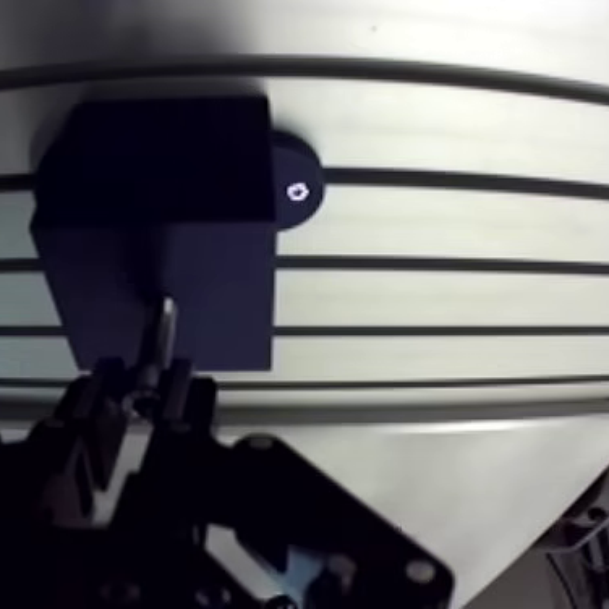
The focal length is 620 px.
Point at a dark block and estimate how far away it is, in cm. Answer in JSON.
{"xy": [153, 227], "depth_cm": 18.0}
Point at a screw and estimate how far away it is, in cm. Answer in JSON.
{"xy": [295, 188], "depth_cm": 24.1}
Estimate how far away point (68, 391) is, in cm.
15.7
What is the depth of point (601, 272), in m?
0.293
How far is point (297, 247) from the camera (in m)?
0.280
